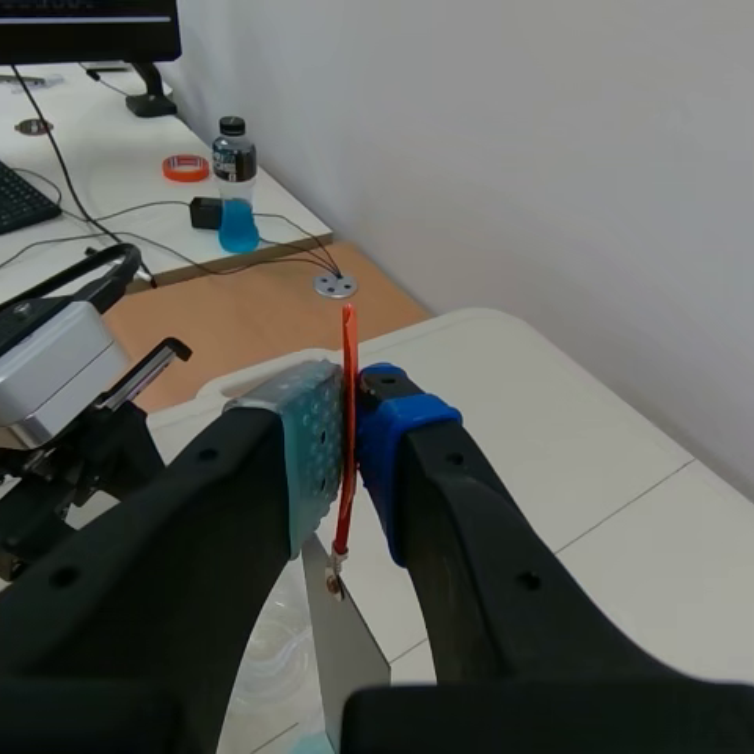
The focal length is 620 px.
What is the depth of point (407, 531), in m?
0.101
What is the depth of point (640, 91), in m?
0.621
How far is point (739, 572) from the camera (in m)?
0.473
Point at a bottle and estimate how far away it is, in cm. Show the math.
Pixel: (234, 153)
Edges: (233, 116), (238, 251)
Apparent span = sqrt((238 - 233)^2 + (251 - 116)^2) = 135 px
Real span: about 22.7 cm
Depth = focal length * real span / apparent span = 620 * 22.7 / 135 = 104.3 cm
